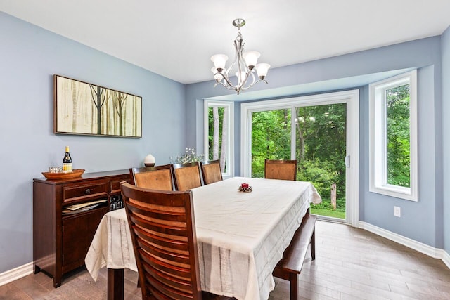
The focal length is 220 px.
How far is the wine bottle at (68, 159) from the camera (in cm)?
218.7
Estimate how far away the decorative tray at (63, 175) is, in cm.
203.7
